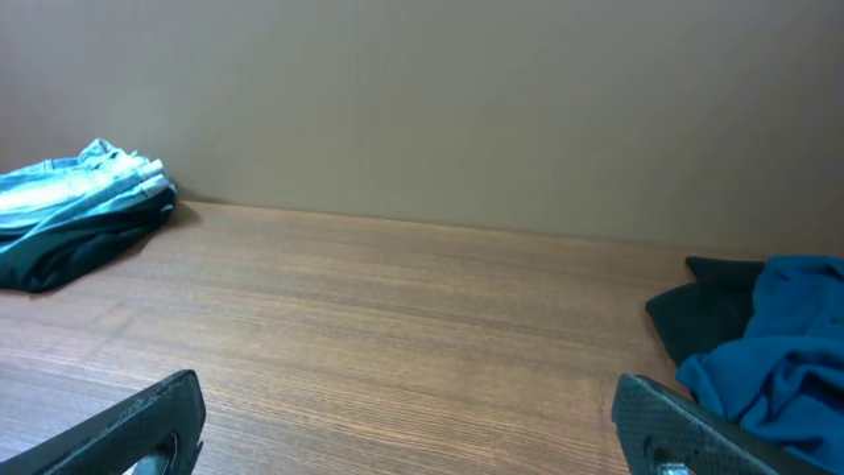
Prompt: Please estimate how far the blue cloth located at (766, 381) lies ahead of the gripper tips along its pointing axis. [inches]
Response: 5.4 inches

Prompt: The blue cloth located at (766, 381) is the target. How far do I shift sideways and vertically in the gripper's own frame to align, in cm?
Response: right: 22.3 centimeters, down: 12.7 centimeters

